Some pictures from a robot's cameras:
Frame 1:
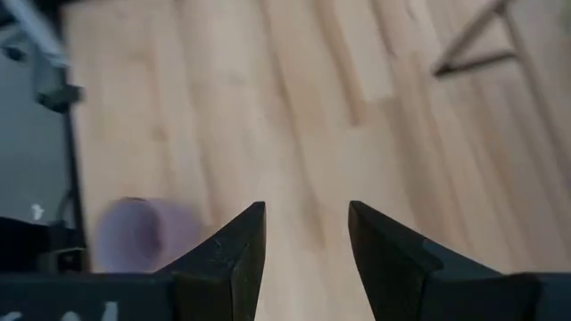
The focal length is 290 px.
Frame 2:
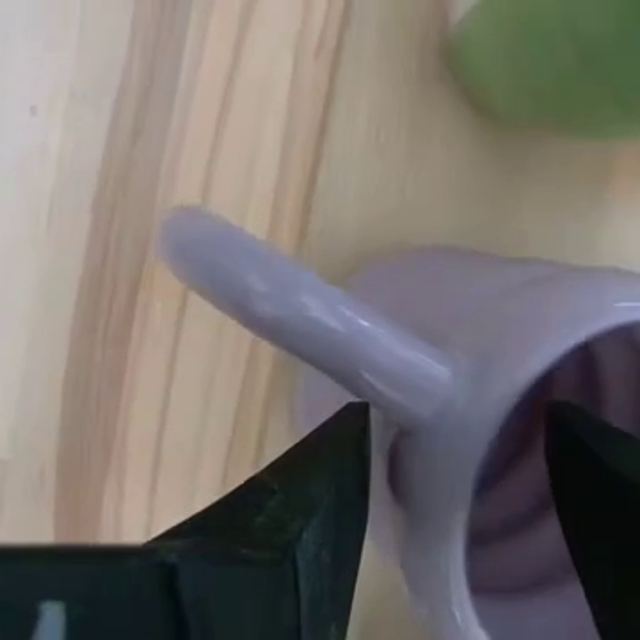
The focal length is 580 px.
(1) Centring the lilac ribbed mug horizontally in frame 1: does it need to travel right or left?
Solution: right
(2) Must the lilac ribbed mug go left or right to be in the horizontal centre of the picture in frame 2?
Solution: left
